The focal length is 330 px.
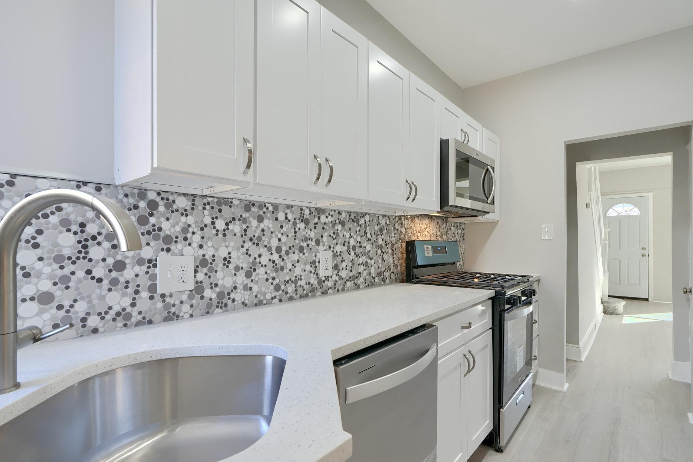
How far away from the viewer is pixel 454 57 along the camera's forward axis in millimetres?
2721

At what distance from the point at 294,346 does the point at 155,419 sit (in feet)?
1.28

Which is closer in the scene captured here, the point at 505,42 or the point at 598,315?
the point at 505,42

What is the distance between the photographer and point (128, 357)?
2.65ft

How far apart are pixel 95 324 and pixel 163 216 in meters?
0.40

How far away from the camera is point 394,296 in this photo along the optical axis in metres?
1.70

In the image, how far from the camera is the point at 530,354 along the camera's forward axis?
2.33 meters

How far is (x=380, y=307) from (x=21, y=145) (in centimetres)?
129

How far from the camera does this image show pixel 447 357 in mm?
1430

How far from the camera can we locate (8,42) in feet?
2.93

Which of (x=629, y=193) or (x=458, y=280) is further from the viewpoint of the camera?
(x=629, y=193)

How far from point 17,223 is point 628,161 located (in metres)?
7.16

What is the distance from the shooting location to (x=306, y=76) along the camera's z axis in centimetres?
128

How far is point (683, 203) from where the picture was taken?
2.96 m

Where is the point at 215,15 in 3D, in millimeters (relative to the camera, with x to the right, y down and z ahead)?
(-391, -642, 996)

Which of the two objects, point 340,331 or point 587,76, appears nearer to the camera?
point 340,331

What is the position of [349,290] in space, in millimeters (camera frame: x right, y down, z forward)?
(15, 344, 1905)

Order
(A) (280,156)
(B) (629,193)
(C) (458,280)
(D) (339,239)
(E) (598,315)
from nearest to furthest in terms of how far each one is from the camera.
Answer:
(A) (280,156) < (D) (339,239) < (C) (458,280) < (E) (598,315) < (B) (629,193)

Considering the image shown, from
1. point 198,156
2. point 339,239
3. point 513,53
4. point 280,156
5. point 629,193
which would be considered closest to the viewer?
point 198,156

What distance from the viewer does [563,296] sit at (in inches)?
105

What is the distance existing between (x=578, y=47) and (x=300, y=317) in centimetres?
291

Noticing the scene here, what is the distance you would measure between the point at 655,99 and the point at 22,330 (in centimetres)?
351

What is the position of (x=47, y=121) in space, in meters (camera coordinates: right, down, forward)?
(-0.86, -0.31, 0.95)
